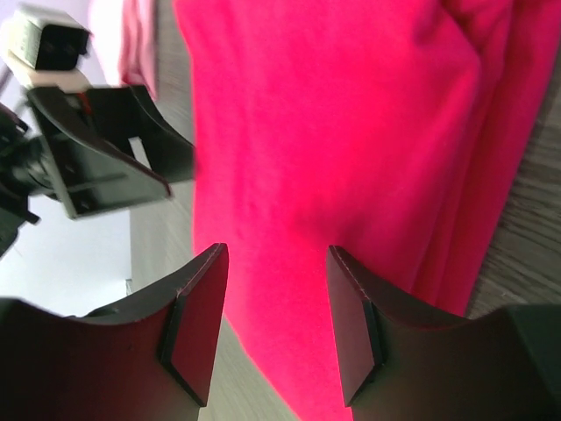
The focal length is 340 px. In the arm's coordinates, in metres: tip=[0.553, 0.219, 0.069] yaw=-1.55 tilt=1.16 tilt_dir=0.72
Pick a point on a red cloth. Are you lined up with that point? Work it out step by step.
Red cloth: at (363, 126)
Spot straight below the gripper: (315, 246)
Offset right in the picture ~ 0.030 m
Offset up in the picture ~ 0.051 m
Picture right, in the arm's axes = (cos(yaw), sin(yaw)) = (cos(-1.55), sin(-1.55)) = (0.021, -1.000)
Picture up, in the arm's axes = (-sin(yaw), cos(yaw)) = (1.000, 0.021)
Move = offset right * picture right + offset up * picture up = 0.030 * (0.021, -1.000) + 0.051 * (1.000, 0.021) = (0.052, -0.029) m
New position = tip + move = (0.553, 0.219) + (0.052, -0.029) = (0.605, 0.190) m
Distance to move = sqrt(0.052**2 + (-0.029)**2) = 0.060 m
Lined up (within 0.02 m)? 0.060 >= 0.02, so no
